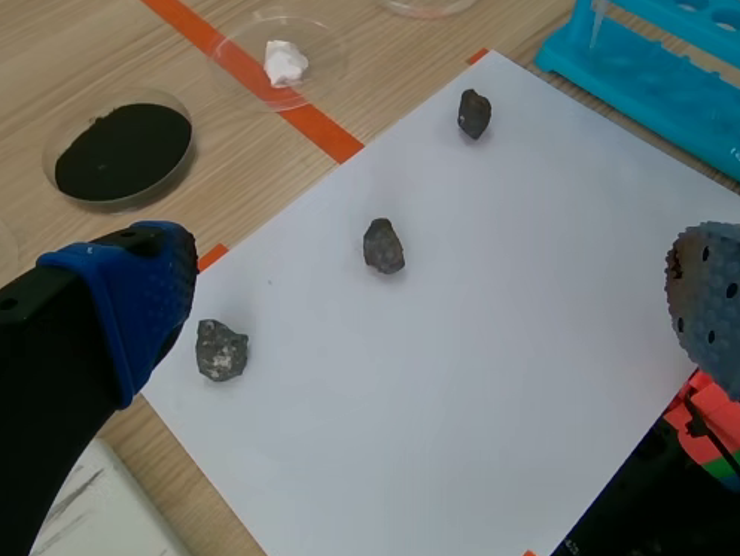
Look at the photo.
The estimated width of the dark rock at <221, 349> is 2 cm.
